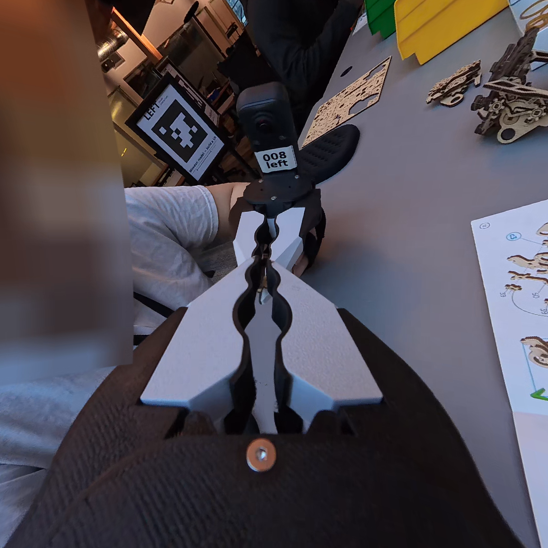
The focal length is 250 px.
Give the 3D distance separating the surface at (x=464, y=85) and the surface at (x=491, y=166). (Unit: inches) That's roughly 6.2 in.
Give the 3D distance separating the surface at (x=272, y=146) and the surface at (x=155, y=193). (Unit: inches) That's roughly 10.7 in.
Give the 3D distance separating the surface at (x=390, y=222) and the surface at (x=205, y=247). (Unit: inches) That's roughly 14.9 in.
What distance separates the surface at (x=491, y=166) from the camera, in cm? Looks like 24.4 cm.
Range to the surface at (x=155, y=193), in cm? The surface at (x=155, y=193) sits about 42.8 cm away.
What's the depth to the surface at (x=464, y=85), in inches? 12.7 in from the camera.
